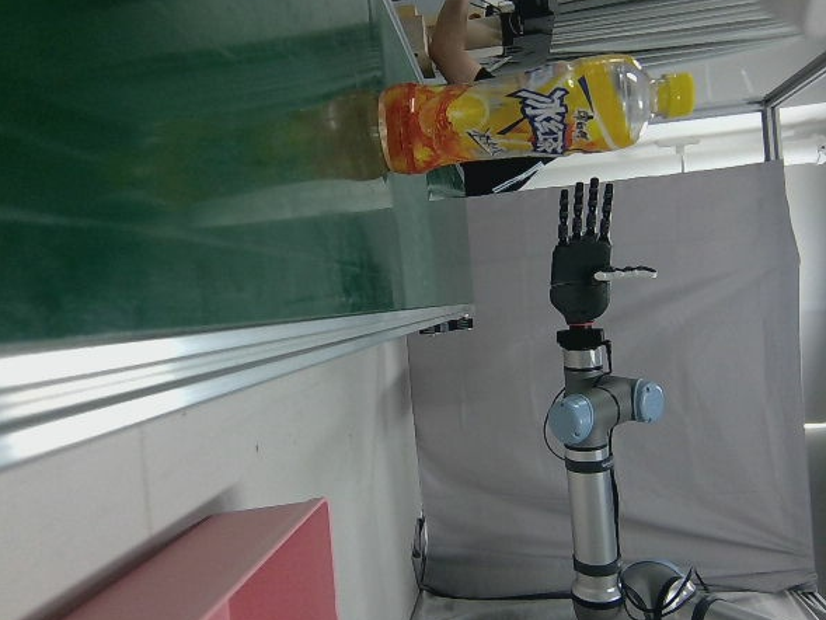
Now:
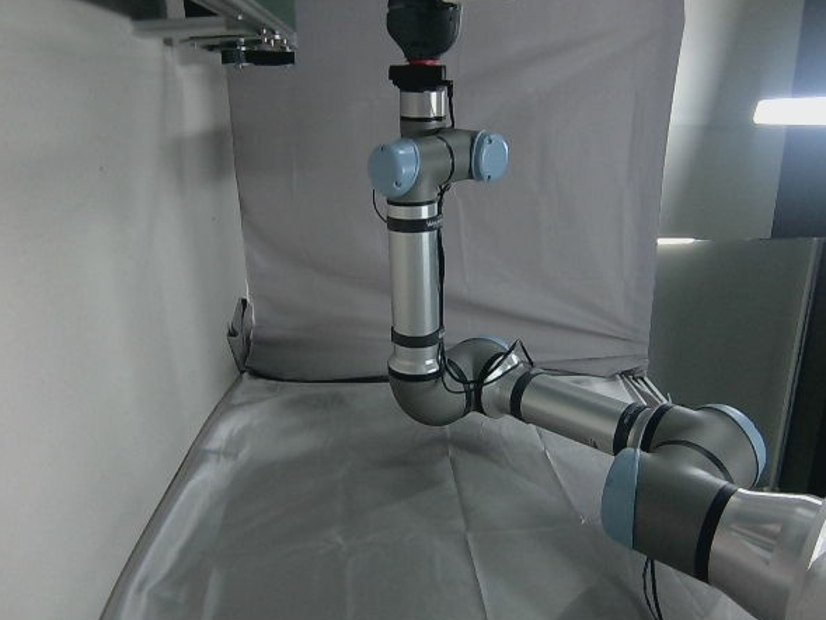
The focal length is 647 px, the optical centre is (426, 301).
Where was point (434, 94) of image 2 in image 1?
[593, 351]
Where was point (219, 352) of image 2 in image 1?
[407, 574]
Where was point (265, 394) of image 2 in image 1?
[446, 614]
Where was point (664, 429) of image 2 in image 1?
out of view
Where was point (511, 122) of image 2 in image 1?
[651, 353]
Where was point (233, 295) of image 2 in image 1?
[413, 517]
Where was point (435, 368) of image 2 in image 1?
[617, 595]
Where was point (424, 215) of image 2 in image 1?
[598, 457]
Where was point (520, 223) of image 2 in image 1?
[670, 442]
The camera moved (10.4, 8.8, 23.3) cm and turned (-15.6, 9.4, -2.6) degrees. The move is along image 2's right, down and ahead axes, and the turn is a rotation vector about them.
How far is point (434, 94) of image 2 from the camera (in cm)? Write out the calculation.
In image 1: (593, 351)
Lens distortion: small
Corrected for the turn = (593, 351) rotated by (15.6, -9.4, 2.6) degrees = (486, 179)
Disparity in y = 179 - 94 = 85 px
Pixels from centre = 179 - 301 = -122 px
Depth = (focal length · move down - pixels from centre · move ahead) / disparity = (647 · 8.8 - (-122) · 23.3) / 85 = (5693.6 - (-2842.6)) / 85 = 8536.2 / 85 = 100.4 cm
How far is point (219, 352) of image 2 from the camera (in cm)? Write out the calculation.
In image 1: (407, 574)
Lens distortion: small
Corrected for the turn = (407, 574) rotated by (15.6, -9.4, 2.6) degrees = (296, 383)
Disparity in x = 296 - 219 = 77 px
Pixels from centre = 296 - 426 = -130 px
Depth = (focal length · move right - pixels from centre · move ahead) / disparity = (647 · 10.4 - (-130) · 23.3) / 77 = (6728.8 - (-3029)) / 77 = 9757.8 / 77 = 126.7 cm
